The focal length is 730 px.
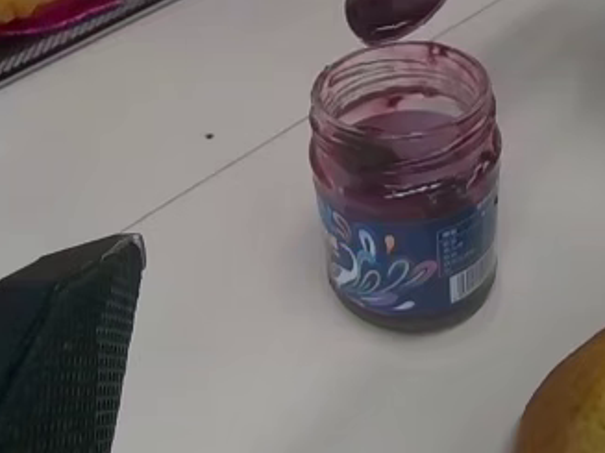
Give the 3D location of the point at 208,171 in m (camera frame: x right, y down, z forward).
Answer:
(-0.040, -0.024, 0.316)

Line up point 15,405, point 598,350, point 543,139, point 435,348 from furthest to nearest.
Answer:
point 543,139
point 435,348
point 598,350
point 15,405

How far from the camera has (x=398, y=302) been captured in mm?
222

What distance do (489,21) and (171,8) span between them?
190 millimetres

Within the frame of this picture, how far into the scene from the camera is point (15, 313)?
72mm

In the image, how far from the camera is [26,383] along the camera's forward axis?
67 millimetres

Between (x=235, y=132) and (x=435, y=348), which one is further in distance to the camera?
(x=235, y=132)

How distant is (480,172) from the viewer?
0.657ft

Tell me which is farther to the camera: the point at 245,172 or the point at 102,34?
the point at 102,34

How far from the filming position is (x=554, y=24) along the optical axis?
0.36 meters

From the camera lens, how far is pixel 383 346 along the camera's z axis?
234mm

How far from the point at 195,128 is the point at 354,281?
0.482ft

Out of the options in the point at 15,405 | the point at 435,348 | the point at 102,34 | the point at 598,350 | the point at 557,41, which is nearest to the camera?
the point at 15,405

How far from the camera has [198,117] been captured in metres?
0.35

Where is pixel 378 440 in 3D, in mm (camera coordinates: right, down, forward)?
(22, 61, 210)

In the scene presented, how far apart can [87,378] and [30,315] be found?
1.2 centimetres

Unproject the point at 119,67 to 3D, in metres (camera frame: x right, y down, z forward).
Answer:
(-0.098, -0.086, 0.396)

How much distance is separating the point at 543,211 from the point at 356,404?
10.4 centimetres

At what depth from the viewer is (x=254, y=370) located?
0.23m

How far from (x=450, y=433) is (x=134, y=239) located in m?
0.14

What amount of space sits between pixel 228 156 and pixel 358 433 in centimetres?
15.0

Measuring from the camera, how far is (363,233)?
0.21 meters

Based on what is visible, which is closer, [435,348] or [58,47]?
[435,348]
